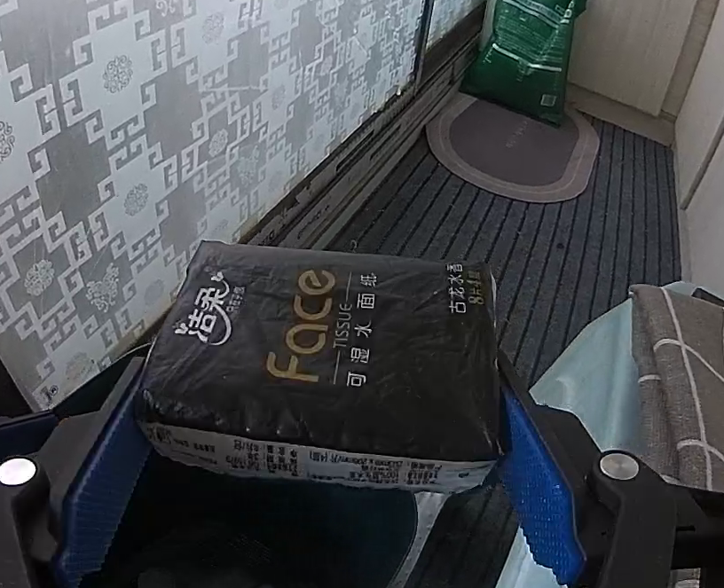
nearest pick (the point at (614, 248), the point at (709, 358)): point at (709, 358)
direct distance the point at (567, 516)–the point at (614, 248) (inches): 38.6
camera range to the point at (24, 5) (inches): 9.3
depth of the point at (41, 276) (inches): 14.0
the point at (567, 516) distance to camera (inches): 3.0
